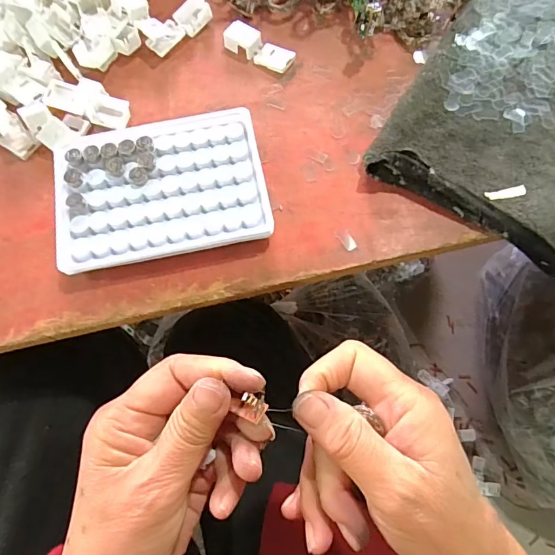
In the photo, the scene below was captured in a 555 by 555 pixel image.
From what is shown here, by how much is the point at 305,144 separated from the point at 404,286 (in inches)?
22.30

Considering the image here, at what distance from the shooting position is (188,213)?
10.64 inches

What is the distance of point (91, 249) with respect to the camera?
0.26 meters

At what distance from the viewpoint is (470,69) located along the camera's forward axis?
30.4cm

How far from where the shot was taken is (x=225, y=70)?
0.33 m

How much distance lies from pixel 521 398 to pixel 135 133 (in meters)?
0.58

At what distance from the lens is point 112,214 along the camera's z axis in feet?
0.89

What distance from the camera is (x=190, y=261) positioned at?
0.900ft

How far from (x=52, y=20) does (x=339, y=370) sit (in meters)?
0.33

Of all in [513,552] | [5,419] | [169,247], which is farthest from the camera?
[5,419]

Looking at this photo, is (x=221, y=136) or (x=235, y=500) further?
(x=221, y=136)

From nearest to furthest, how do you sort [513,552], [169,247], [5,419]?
[513,552], [169,247], [5,419]

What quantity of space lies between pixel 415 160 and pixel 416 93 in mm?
61

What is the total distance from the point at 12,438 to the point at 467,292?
29.01 inches

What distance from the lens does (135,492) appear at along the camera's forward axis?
0.603 ft

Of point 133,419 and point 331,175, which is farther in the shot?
point 331,175

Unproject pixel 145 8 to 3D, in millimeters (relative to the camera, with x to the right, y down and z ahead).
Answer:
(-99, -203, 329)

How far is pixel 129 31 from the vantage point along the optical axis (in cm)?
32.4

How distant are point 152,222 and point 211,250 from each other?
0.130 feet

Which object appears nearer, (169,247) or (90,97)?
(169,247)

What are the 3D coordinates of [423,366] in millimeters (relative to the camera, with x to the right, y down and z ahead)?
(263, 161, 785)

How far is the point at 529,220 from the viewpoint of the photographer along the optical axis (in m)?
0.27

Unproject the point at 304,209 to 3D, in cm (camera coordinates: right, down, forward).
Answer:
(1.8, -4.5, 28.4)
